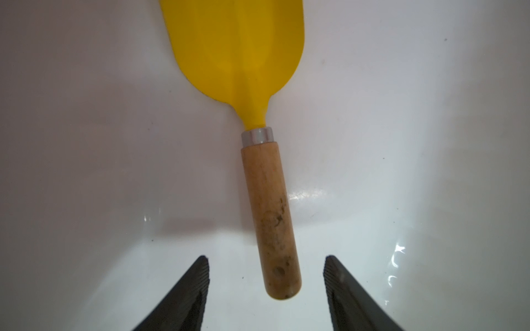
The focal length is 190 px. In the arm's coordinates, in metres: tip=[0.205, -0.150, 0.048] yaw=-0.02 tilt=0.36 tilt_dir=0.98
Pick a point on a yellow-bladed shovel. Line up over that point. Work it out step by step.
Yellow-bladed shovel: pixel (269, 217)
Going straight down, the gripper lands at: (264, 260)
Error right in the picture ≈ 0.003 m
Error up in the picture ≈ 0.022 m
Picture right, in the arm's axes = (cos(yaw), sin(yaw)) = (cos(-0.02), sin(-0.02)) = (1.000, -0.020)
Picture up, in the arm's axes = (-sin(yaw), cos(yaw)) = (0.020, 1.000)
Move = error right × picture right + error up × picture up = 0.003 × (1.000, -0.020) + 0.022 × (0.020, 1.000) = (0.003, 0.022) m
Goal = tip + move = (0.205, -0.150) + (0.003, 0.022) = (0.208, -0.128) m
Length of the move = √(0.003² + 0.022²) = 0.022 m
Lined up already (within 0.02 m)? 0.022 ≥ 0.02, so no
